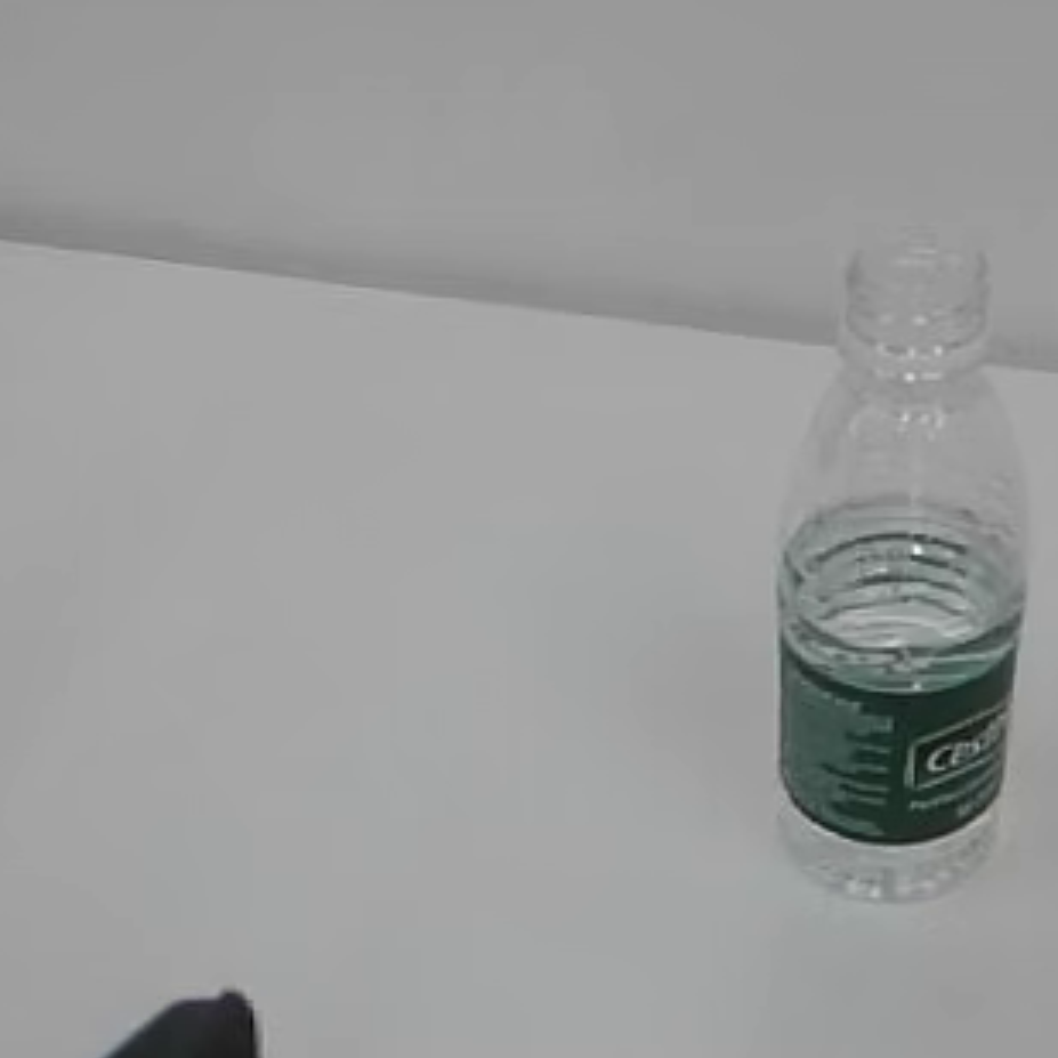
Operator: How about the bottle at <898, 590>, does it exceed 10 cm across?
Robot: No
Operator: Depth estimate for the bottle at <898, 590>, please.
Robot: About 14.8 in.
